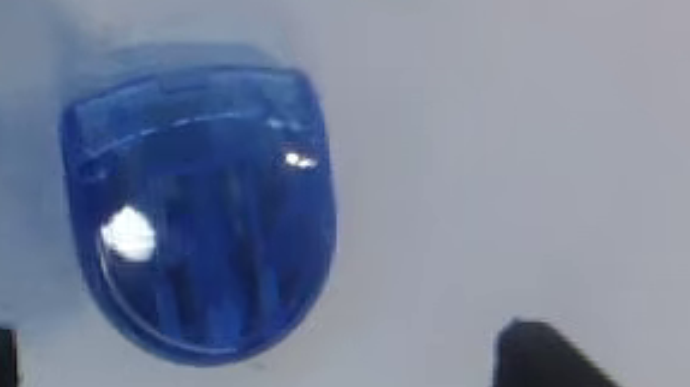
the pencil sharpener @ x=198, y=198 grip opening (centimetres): 4
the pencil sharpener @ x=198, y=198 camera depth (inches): 6
